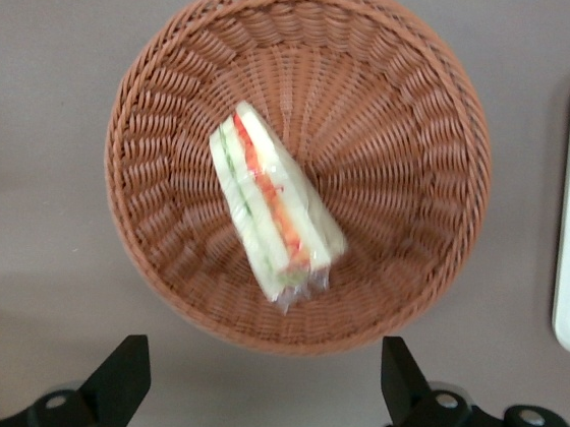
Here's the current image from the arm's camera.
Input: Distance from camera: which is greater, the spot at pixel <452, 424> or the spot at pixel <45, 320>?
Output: The spot at pixel <45, 320> is farther.
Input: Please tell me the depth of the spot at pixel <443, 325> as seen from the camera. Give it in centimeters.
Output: It's roughly 38.1 cm from the lens.
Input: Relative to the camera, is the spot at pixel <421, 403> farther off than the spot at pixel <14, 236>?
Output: no
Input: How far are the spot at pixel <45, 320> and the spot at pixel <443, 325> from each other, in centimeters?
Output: My estimate is 40.9 cm.
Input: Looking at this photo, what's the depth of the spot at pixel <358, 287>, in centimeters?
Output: 35.7 cm or so.
